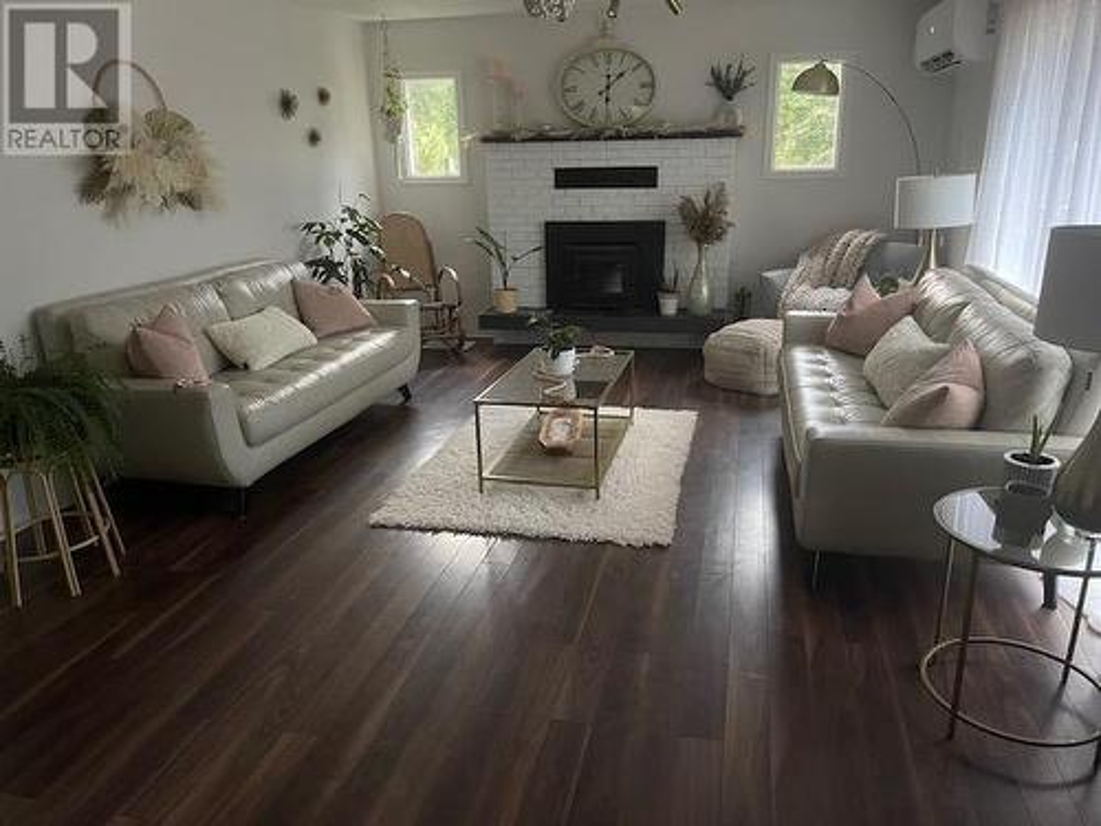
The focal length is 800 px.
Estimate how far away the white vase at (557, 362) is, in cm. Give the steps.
Endpoints: (543, 362), (577, 362)
Physical span ≈ 16.4 cm
Apparent span = 577 − 543 = 34 px
Distance = focal length × physical span / apparent span = 800 × 16.4 / 34 = 385.9 cm
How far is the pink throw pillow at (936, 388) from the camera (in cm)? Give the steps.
Endpoints: (884, 425), (973, 345)
Physical span ≈ 38.9 cm
Apparent span = √((973 − 884)² + (425 − 345)²) = 120 px
Distance = focal length × physical span / apparent span = 800 × 38.9 / 120 = 259.3 cm
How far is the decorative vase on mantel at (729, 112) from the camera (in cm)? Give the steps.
Endpoints: (737, 97), (737, 130)
Physical span ≈ 23.9 cm
Apparent span = 130 − 97 = 33 px
Distance = focal length × physical span / apparent span = 800 × 23.9 / 33 = 579.4 cm
